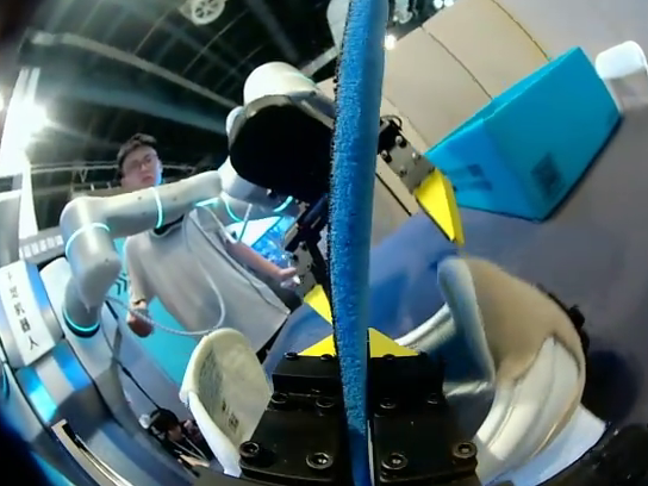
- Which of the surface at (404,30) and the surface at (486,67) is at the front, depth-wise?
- the surface at (486,67)
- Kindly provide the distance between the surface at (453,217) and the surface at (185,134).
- 5.88 m
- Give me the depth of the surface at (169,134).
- 4.18 m
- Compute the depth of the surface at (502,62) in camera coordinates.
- 1.38 m
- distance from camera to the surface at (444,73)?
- 1.69 m
